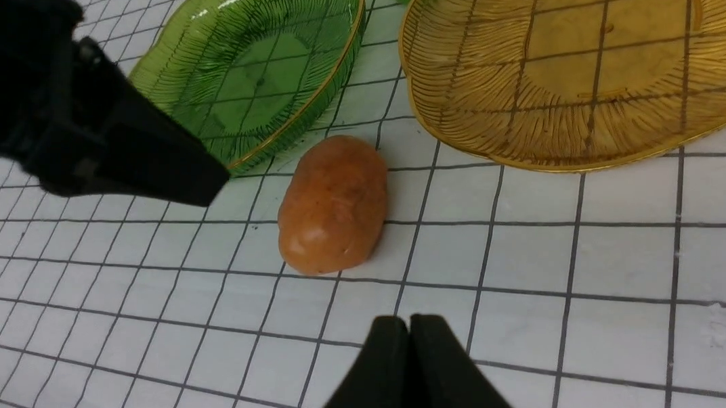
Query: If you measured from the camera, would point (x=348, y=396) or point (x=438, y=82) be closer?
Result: point (x=348, y=396)
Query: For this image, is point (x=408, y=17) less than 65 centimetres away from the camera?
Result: yes
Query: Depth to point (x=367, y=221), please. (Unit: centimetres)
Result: 36.7 centimetres
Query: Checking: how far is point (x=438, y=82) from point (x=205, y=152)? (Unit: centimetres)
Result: 18.8 centimetres
